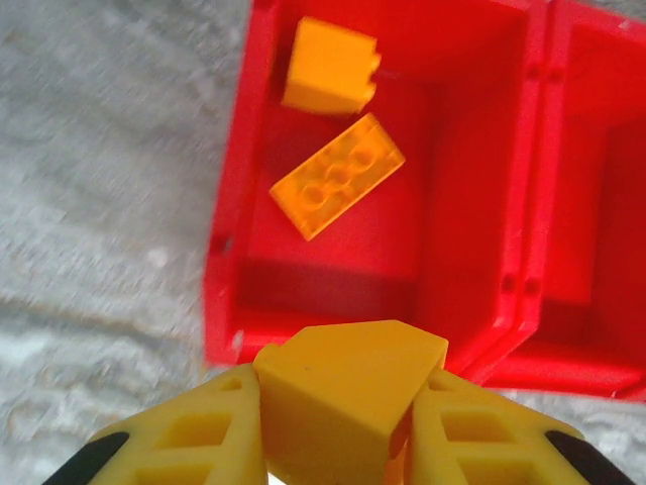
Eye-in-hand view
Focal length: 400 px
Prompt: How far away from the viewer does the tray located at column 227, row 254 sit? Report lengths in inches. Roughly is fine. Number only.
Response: 5

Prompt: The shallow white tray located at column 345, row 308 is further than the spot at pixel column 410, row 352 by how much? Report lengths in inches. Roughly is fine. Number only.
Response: not in this picture

